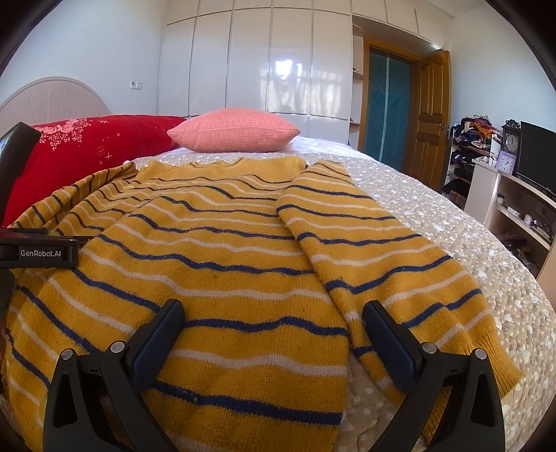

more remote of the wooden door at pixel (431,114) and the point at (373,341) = the wooden door at pixel (431,114)
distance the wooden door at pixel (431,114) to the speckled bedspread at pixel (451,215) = 3151 millimeters
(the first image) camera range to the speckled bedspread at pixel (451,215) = 256 millimeters
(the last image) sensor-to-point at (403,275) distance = 137 millimeters
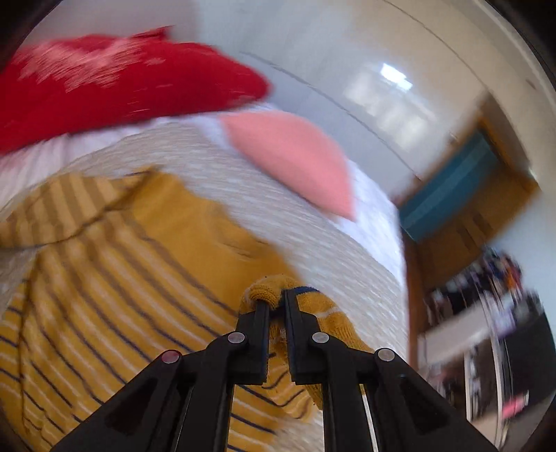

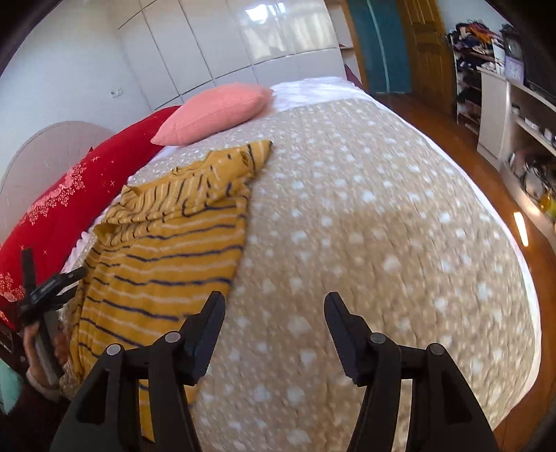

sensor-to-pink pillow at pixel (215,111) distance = 596 millimeters
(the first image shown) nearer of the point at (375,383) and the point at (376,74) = the point at (375,383)
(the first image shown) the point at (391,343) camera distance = 80 millimeters
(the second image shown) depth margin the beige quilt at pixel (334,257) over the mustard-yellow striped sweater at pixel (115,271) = 254 millimeters
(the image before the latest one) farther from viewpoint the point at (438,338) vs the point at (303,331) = the point at (438,338)
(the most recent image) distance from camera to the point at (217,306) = 101 millimeters
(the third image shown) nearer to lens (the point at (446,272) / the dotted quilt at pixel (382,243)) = the point at (446,272)
